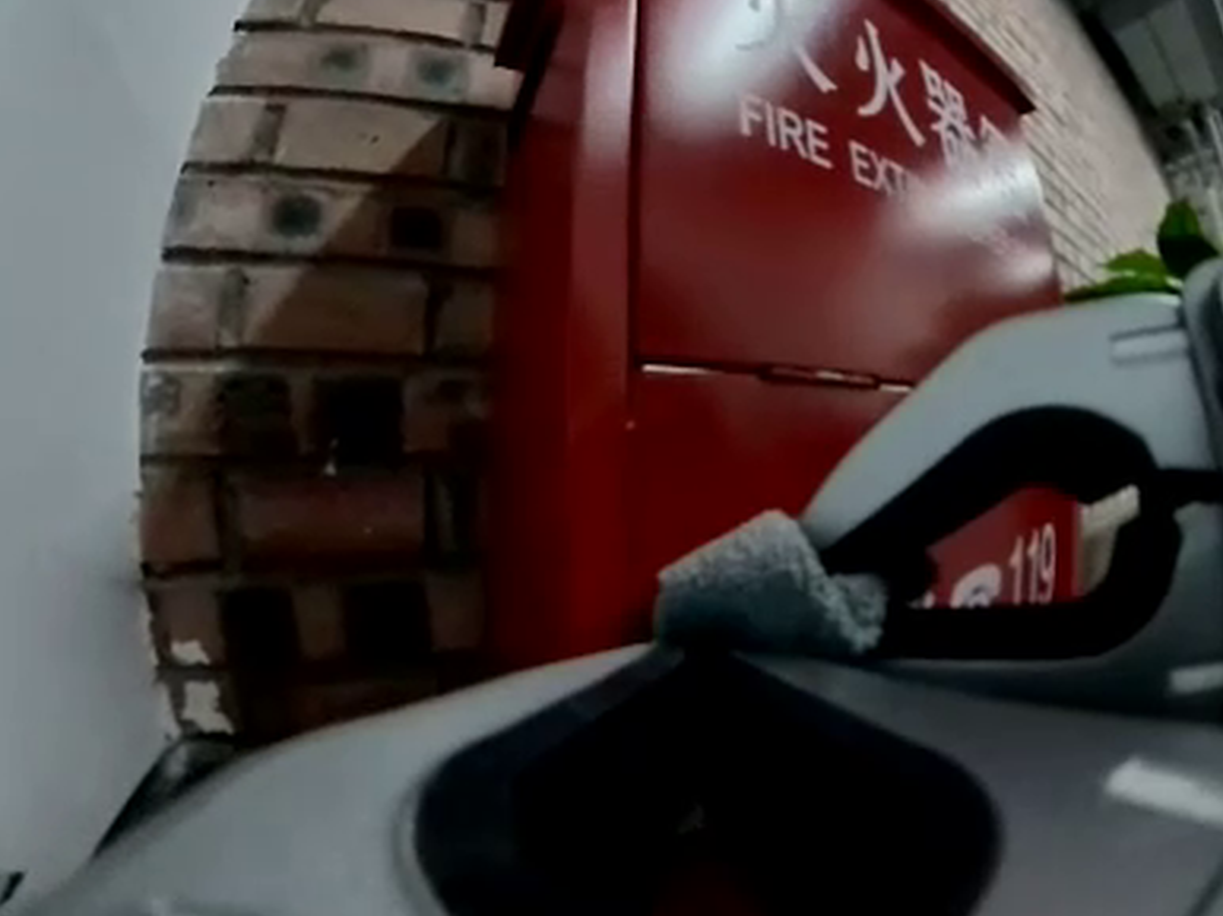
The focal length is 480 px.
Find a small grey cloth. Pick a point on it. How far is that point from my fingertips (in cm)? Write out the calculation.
Where the fingertips would meet: at (698, 631), depth ≈ 11.0 cm
Small grey cloth: at (768, 584), depth ≈ 8.6 cm
Ahead = object depth - fingertip depth = 8.6 - 11.0 = -2.4 cm
Right of the fingertips ≈ 1.1 cm
Down from the fingertips ≈ -2.1 cm
Total distance = sqrt(ahead^2 + right^2 + down^2) = sqrt((-2.4)^2 + 1.1^2 + (-2.1)^2) = 3.4 cm
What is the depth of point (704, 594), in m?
0.091
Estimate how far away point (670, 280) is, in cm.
12.0
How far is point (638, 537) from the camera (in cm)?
11.1
